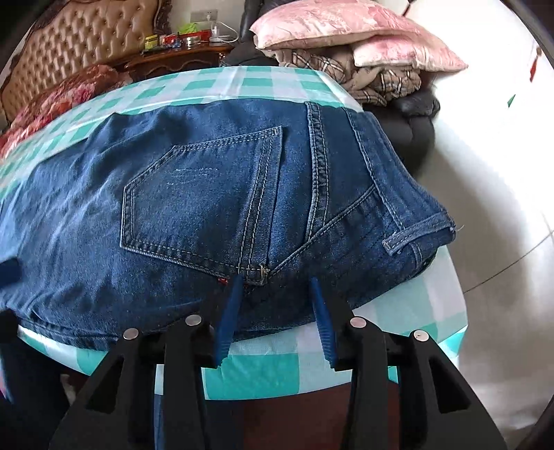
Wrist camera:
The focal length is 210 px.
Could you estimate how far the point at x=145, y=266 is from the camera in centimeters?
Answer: 12.3 cm
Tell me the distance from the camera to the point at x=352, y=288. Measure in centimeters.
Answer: 13.3 cm
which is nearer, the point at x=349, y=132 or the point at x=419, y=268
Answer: the point at x=419, y=268
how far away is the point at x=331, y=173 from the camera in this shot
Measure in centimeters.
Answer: 16.5 cm
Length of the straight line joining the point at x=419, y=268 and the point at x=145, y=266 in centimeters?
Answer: 20.9 cm
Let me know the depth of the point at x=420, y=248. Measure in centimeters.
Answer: 12.7 cm
